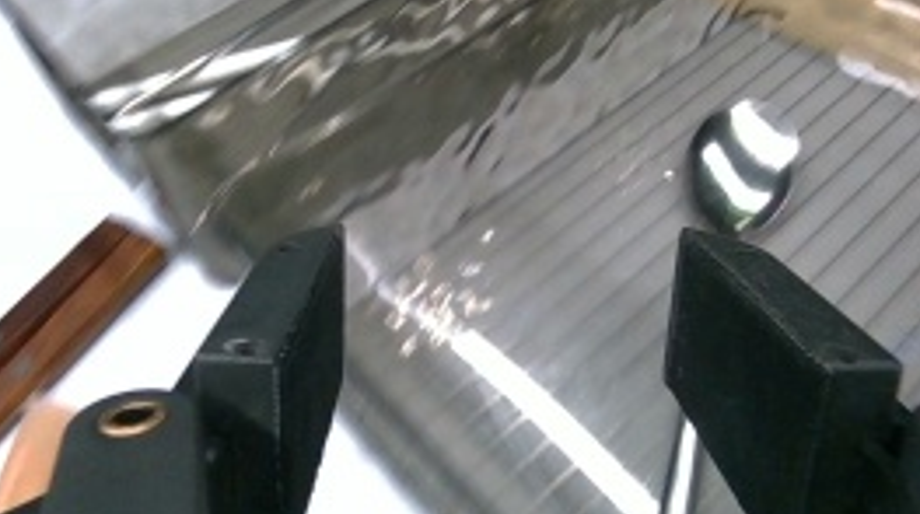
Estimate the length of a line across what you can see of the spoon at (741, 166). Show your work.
Real size ≈ 3.2 cm
Endpoints: (692, 153), (790, 180)
Size in the image = √((790 - 692)² + (180 - 153)²) = 102 px
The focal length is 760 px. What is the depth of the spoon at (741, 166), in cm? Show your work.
Distance from the camera = focal length × real size / size in the image = 760 × 3.2 / 102 = 23.8 cm
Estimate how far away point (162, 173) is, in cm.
21.9
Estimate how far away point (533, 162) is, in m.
0.285
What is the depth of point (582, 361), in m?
0.234
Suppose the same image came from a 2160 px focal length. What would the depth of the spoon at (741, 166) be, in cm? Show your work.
Distance from the camera = focal length × real size / size in the image = 2160 × 3.2 / 102 = 67.8 cm
